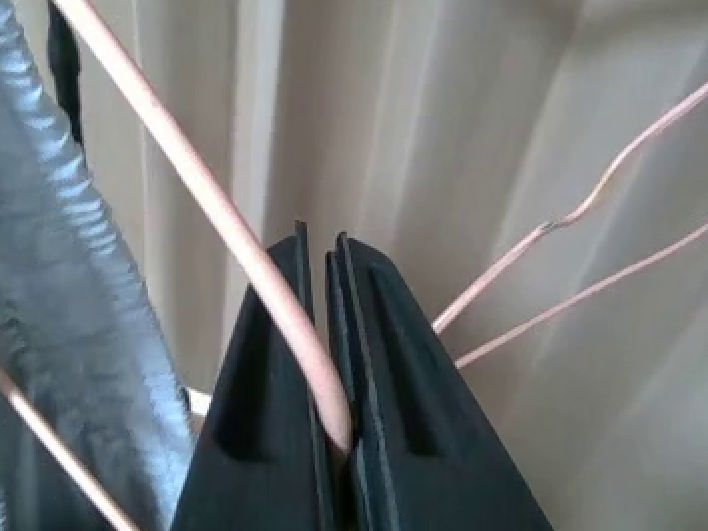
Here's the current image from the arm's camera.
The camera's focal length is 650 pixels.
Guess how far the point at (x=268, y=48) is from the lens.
20.0 in
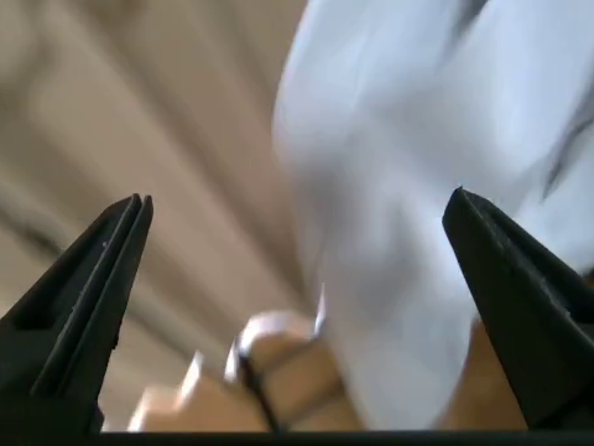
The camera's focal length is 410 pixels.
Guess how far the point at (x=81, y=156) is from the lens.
21.6 in
